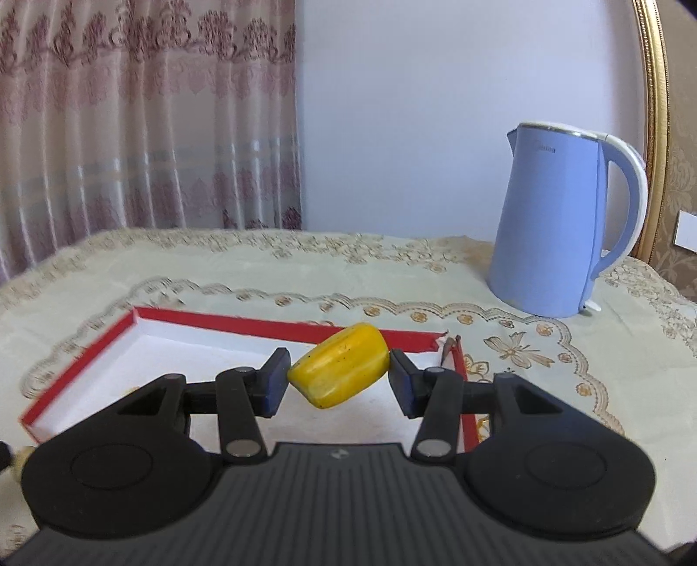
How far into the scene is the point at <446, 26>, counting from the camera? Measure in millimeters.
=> 841 mm from the camera.
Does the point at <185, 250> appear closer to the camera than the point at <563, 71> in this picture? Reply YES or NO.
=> YES
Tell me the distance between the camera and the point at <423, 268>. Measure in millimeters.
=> 475 mm or so.
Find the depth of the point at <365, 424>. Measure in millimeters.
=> Close to 220 mm.
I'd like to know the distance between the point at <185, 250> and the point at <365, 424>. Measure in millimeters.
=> Close to 463 mm.
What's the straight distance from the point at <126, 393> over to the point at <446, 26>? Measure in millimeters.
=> About 1280 mm, straight-line.
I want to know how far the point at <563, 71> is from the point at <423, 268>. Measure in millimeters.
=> I'd say 954 mm.
